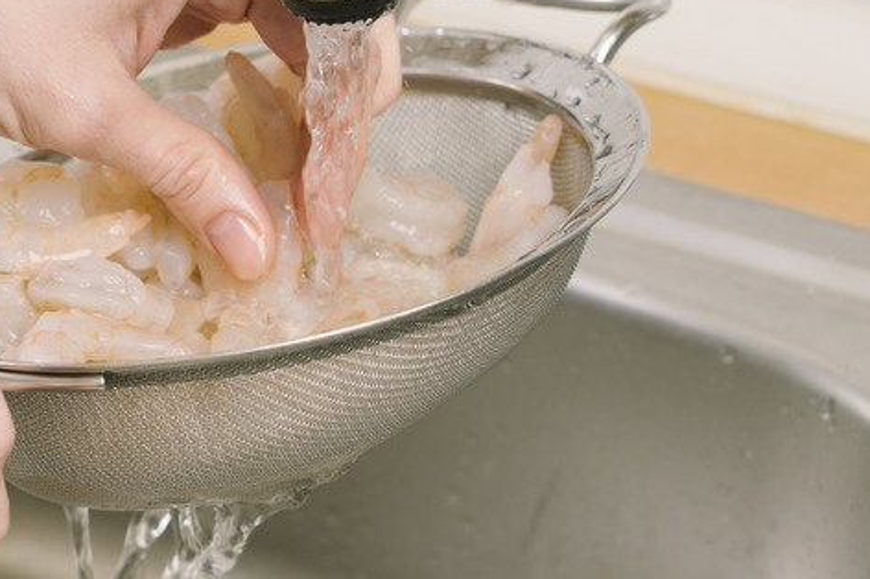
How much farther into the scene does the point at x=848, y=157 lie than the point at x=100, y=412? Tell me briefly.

The point at x=848, y=157 is farther by 8.1 inches.

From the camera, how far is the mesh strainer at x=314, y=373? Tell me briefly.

The camera is 25.7 inches from the mesh strainer at x=314, y=373.

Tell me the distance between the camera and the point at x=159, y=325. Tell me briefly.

Close to 27.0 inches.

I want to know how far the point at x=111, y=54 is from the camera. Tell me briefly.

27.2 inches.

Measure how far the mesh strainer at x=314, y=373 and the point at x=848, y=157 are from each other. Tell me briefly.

About 11.3 inches, straight-line.

